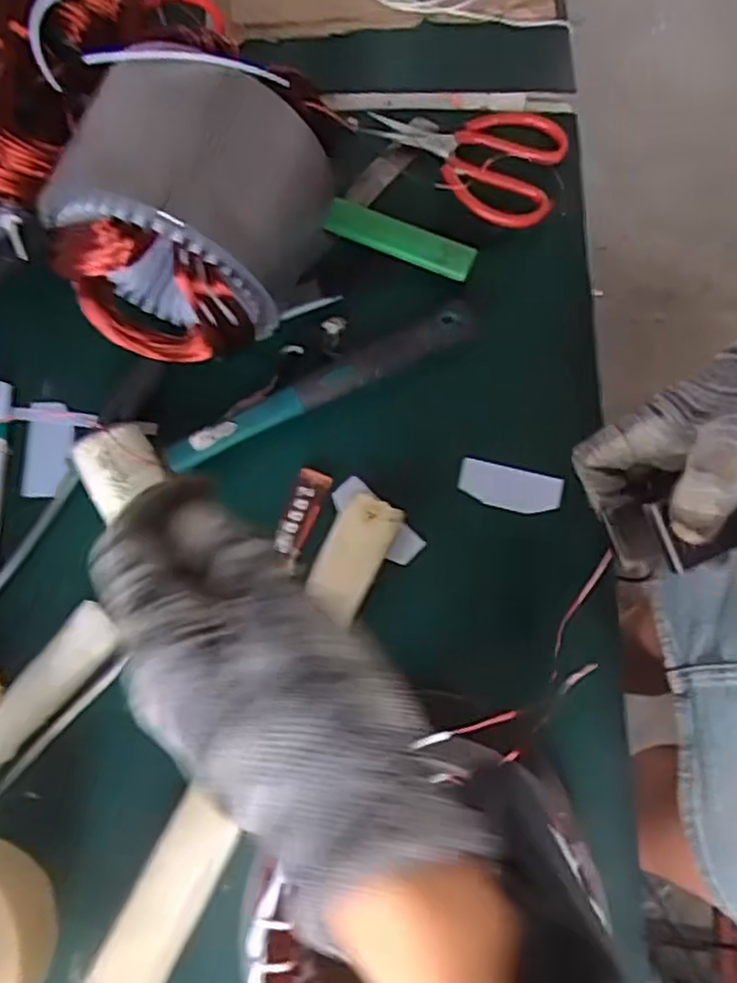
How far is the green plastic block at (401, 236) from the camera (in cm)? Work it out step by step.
Edge pixels: (329, 213), (472, 268)
Real size ≈ 11.4 cm
Size in the image = √((472 - 329)² + (268 - 213)²) = 153 px
Focal length ≈ 720 px
Depth = focal length · real size / size in the image = 720 · 11.4 / 153 = 53.6 cm
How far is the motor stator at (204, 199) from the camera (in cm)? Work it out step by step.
Edge pixels: (68, 140), (323, 249)
Real size ≈ 17.5 cm
Size in the image = √((323 - 68)² + (249 - 140)²) = 277 px
Depth = focal length · real size / size in the image = 720 · 17.5 / 277 = 45.5 cm
